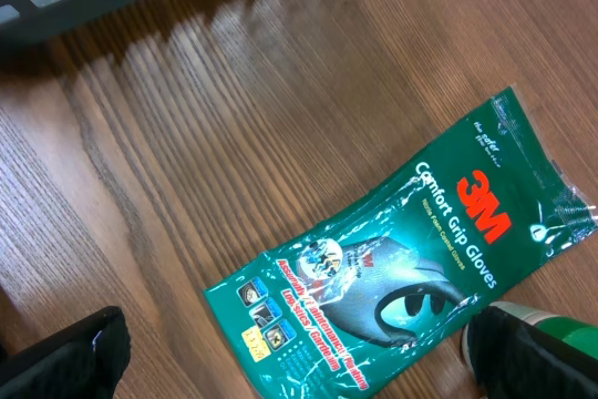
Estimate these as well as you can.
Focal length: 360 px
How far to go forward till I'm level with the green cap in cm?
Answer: 8.6 centimeters.
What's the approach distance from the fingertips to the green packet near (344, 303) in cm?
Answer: 13.0 centimeters.
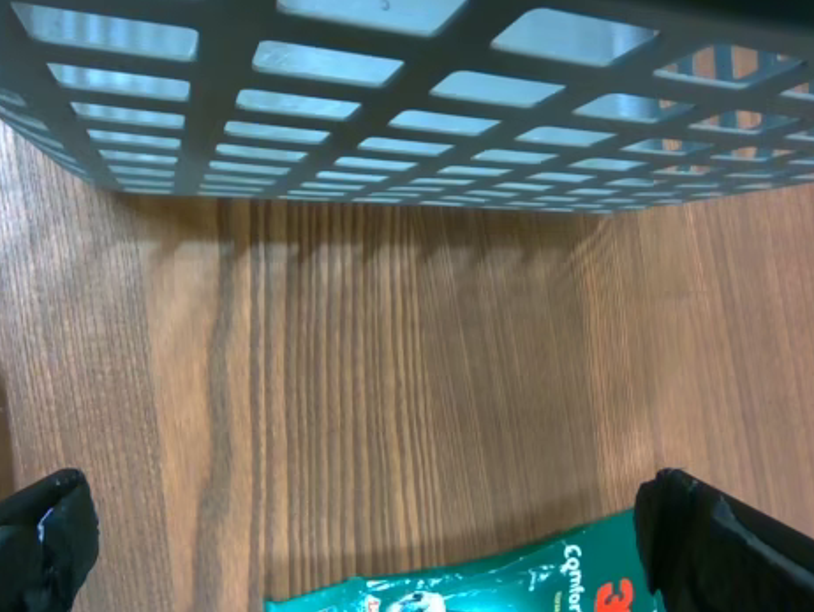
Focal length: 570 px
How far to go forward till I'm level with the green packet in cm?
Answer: 16.7 centimeters.
